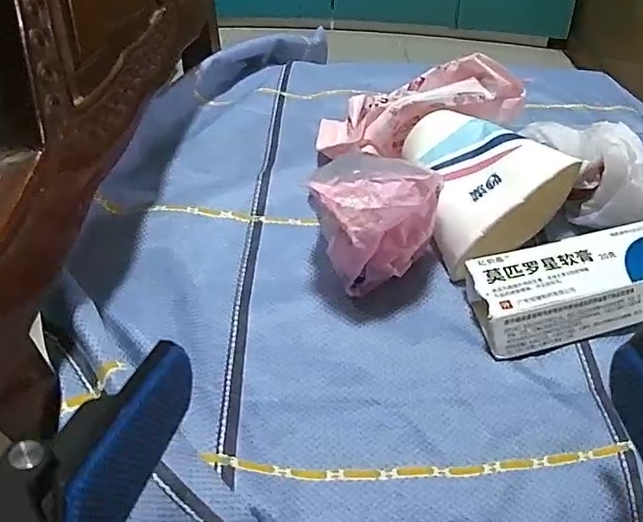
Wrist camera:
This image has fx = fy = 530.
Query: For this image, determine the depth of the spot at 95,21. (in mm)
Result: 236
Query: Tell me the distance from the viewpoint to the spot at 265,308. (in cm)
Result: 27.0
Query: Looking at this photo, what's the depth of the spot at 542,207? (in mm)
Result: 264
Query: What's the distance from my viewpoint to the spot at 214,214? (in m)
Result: 0.319
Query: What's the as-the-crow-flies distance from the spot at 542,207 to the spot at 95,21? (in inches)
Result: 10.1
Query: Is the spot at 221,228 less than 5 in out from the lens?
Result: no
